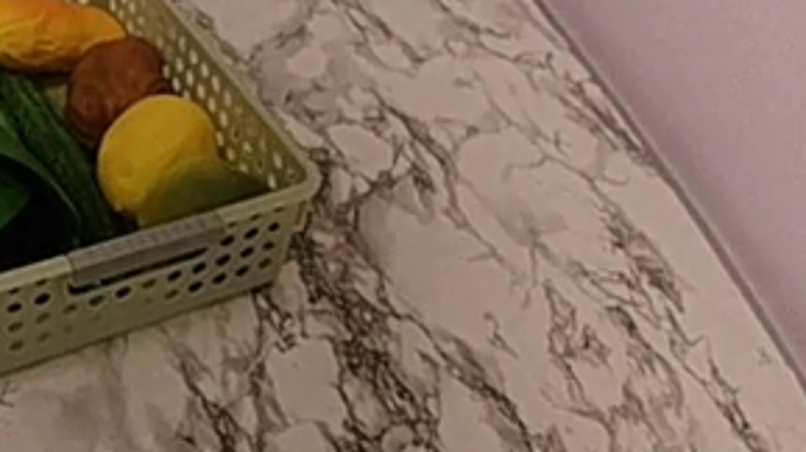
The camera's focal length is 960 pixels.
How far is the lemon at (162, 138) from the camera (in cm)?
55.9
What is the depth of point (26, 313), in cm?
46.1
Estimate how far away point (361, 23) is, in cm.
75.8
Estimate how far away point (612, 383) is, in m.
0.56
